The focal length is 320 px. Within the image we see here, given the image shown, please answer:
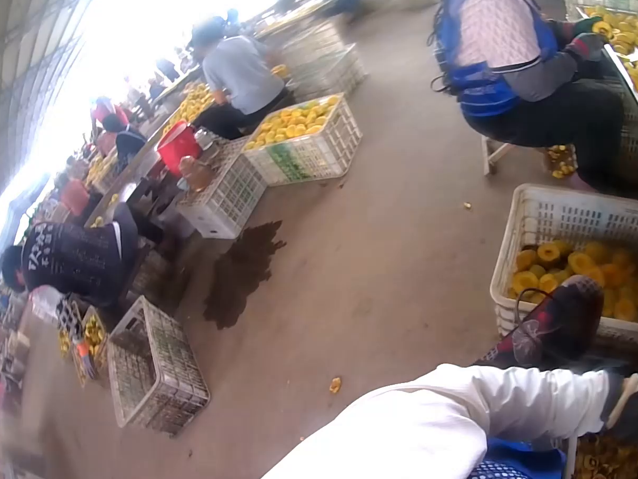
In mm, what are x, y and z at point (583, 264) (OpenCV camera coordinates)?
(681, 63, 632)

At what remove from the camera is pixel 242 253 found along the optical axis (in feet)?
5.040

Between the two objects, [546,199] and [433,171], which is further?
[433,171]

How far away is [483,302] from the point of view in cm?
87.4

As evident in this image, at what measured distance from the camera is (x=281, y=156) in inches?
60.92

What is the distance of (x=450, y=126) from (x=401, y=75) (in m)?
0.974

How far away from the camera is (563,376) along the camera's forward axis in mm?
242

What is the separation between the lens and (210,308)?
55.60 inches

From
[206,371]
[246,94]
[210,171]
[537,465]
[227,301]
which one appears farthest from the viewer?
[246,94]

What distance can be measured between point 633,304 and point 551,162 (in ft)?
2.338

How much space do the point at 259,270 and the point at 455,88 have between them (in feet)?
3.455

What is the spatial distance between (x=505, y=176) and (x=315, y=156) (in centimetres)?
84.5

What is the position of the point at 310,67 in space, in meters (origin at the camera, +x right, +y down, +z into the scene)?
(-0.101, -1.188, 2.034)

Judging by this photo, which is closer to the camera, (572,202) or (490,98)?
(572,202)

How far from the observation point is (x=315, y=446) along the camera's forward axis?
191 millimetres

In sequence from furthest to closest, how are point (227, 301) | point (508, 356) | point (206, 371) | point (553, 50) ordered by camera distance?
1. point (227, 301)
2. point (206, 371)
3. point (553, 50)
4. point (508, 356)

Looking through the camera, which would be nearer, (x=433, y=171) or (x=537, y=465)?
(x=537, y=465)

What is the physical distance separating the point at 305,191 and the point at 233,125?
32.83 inches

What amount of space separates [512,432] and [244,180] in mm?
1628

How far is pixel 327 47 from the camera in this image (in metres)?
2.003

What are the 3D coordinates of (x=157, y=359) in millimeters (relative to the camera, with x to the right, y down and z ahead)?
(-622, 428, 1040)

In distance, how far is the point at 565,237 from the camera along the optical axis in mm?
750

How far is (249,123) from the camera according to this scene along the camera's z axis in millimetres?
2124
